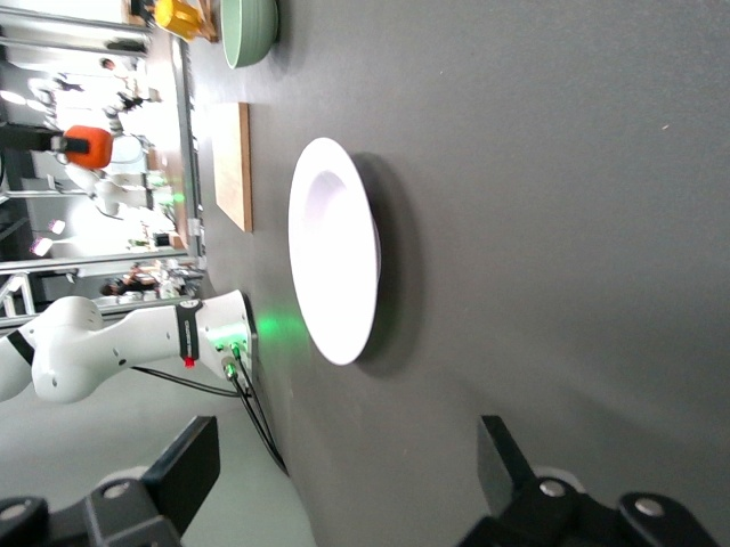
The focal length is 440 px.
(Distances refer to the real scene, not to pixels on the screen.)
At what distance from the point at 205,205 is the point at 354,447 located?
3.614 feet

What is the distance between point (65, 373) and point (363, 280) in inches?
27.31

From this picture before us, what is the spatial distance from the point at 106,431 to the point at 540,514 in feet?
3.273

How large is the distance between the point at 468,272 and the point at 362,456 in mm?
288

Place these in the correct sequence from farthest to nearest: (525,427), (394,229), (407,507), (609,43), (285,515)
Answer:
(285,515)
(407,507)
(394,229)
(525,427)
(609,43)

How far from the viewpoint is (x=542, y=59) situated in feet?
0.742

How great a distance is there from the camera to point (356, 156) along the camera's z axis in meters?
0.426

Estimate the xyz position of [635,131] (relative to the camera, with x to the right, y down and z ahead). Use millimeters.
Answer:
(115, -62, 188)

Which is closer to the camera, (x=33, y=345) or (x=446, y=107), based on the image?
(x=446, y=107)

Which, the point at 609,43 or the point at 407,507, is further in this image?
the point at 407,507

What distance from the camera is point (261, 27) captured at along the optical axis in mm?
563

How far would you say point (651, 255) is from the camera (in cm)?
18.8

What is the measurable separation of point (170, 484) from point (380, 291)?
0.992 ft

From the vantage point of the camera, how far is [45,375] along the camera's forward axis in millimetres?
780

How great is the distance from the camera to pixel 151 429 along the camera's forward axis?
891 mm

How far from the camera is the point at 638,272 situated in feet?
0.635

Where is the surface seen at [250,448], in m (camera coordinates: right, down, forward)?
(-0.231, 0.339, 0.859)

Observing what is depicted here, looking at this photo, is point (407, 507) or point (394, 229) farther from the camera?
point (407, 507)

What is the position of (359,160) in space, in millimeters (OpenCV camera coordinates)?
(-8, -109, 420)

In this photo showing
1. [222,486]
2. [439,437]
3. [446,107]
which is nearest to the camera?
[446,107]

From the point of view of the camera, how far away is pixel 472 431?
308 mm

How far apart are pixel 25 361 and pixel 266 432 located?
466 millimetres

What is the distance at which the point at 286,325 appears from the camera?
27.72 inches
